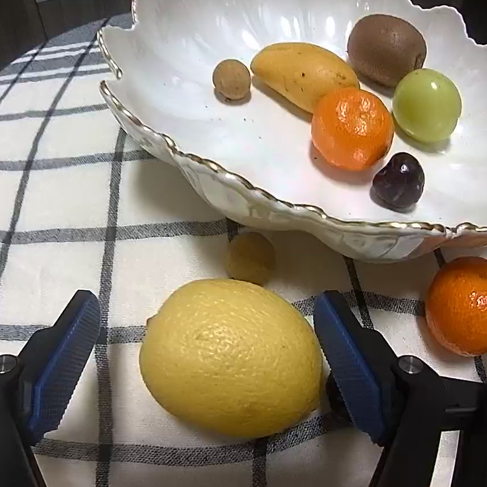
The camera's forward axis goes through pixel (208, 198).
Q1. position of the mango wrt camera, x forward, y left, z up, units centimetres?
A1. (19.6, -5.8, 7.7)

Q2. Using the camera axes x forward, y left, z up, what are the x, y, z coordinates of the lemon in centimetres?
A2. (8.9, -0.7, -4.3)

Q3. Locate the kiwi in 3D relative to the camera. Output x, y, z in centimetres, where the axes are x forward, y left, z up.
A3. (20.6, -12.8, 10.8)

Q4. how far is the dark cherry from the camera along each axis (x forward, y left, z up)? give three numbers in centimetres.
A4. (15.7, -9.7, 1.0)

